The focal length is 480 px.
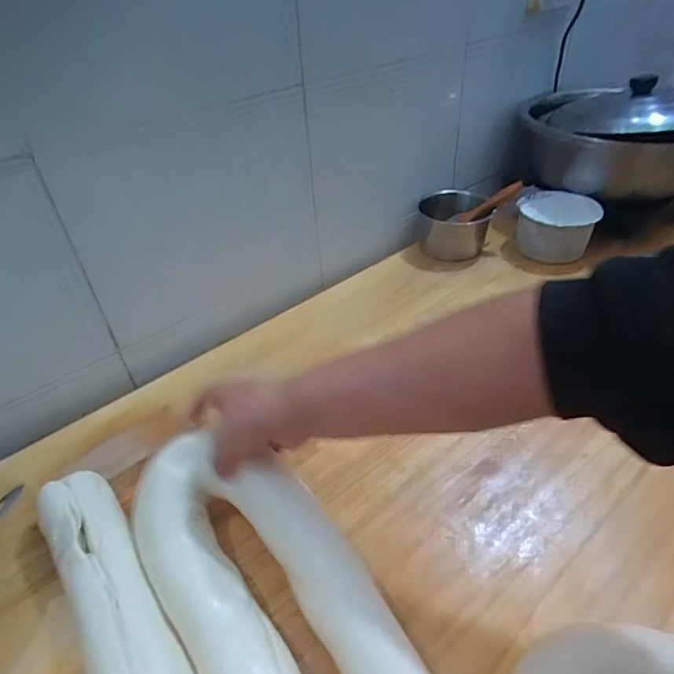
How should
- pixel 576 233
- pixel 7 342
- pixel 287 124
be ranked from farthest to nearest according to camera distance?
pixel 576 233 > pixel 287 124 > pixel 7 342

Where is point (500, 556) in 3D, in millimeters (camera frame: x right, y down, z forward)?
(148, 198, 435)

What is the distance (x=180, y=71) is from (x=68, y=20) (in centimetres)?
11.4

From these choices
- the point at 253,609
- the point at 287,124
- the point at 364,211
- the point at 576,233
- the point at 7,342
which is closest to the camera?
the point at 253,609

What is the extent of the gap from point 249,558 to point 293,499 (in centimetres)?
8.5

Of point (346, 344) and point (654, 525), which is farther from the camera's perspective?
point (346, 344)

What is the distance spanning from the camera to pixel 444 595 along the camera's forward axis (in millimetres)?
412

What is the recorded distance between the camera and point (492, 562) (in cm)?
43.2

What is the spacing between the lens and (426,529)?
17.98 inches

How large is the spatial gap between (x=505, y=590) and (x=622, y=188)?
2.264 feet

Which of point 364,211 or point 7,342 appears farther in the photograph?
point 364,211

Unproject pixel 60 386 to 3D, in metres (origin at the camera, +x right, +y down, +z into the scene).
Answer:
(-0.332, 0.059, 0.579)

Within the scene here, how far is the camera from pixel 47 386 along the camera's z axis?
0.572m

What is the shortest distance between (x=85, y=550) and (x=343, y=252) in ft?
2.125

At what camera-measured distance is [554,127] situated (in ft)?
2.563

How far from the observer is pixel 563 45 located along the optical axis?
0.907m

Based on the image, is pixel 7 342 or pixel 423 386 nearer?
pixel 423 386

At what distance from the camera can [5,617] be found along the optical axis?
0.411m

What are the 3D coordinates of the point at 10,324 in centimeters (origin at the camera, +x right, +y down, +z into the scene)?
(-36.0, -1.3, 53.1)

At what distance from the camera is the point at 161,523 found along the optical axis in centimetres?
41.4

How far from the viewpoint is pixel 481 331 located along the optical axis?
325mm

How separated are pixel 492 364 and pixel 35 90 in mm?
593
